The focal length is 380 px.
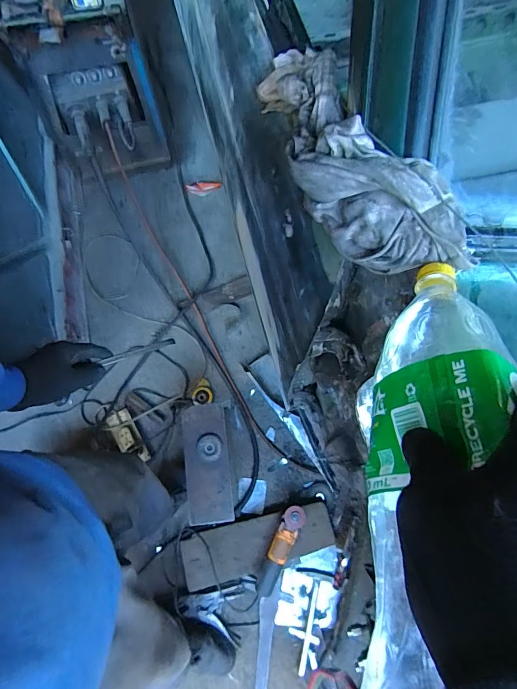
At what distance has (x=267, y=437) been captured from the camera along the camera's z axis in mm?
1359

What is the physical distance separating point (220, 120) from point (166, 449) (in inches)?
40.56

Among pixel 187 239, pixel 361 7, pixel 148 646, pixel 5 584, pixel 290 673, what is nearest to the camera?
pixel 5 584

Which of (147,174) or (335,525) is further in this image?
(147,174)

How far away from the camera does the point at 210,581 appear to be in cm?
121.9

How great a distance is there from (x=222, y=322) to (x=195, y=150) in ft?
2.832

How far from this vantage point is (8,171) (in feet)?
4.410

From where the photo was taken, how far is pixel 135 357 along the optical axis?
4.716ft

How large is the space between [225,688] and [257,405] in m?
0.872

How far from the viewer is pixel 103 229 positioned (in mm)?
1573

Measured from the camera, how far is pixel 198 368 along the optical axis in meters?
1.418

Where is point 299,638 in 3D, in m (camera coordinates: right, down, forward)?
(0.129, 0.931, 1.199)

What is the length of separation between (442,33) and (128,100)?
135.8 centimetres

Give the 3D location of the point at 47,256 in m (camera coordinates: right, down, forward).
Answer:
(-0.778, -0.324, 1.397)

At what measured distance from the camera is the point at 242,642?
119.6cm

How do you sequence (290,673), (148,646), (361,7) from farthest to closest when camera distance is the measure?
(290,673), (148,646), (361,7)

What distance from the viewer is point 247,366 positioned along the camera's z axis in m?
1.419

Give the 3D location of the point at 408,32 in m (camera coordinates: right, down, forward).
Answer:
(0.118, -0.245, 0.298)

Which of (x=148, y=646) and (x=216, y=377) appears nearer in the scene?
(x=148, y=646)

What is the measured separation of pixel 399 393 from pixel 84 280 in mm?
1500

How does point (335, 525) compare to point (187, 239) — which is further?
point (187, 239)

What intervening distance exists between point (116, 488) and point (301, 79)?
65.2cm

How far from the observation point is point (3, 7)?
1.023 metres
